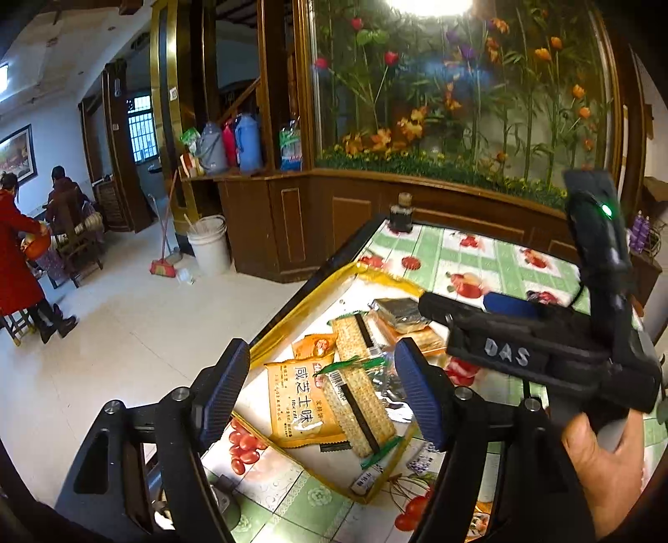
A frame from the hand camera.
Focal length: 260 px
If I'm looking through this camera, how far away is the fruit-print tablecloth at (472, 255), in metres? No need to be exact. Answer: It's 0.51 m away.
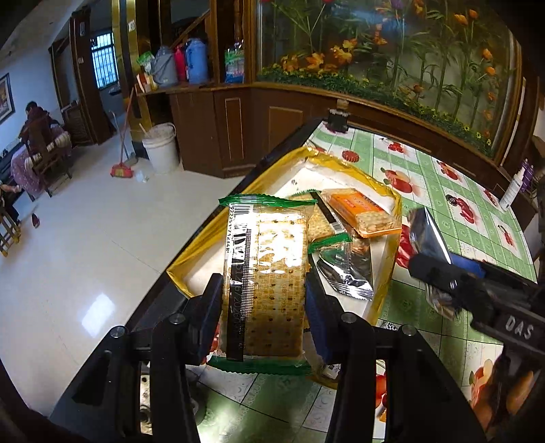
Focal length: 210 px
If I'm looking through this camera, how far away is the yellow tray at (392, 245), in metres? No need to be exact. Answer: It's 0.22 m away.
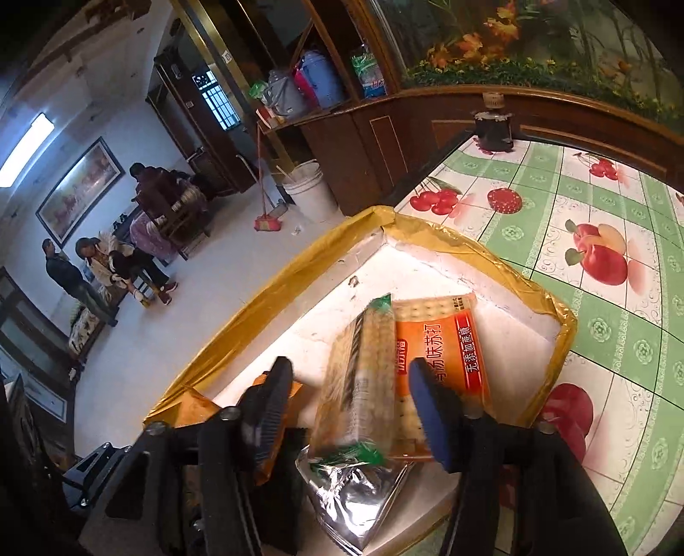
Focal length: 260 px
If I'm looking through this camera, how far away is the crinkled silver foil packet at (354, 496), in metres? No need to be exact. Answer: It's 0.11 m away.
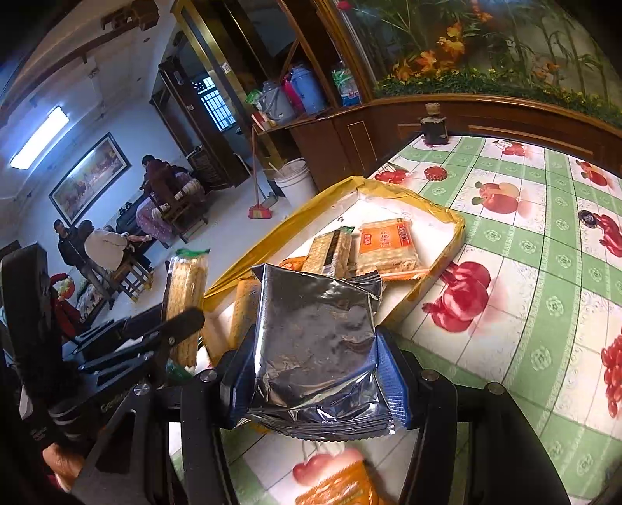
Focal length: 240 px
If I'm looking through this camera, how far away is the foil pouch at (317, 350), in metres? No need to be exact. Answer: It's 0.10 m away.
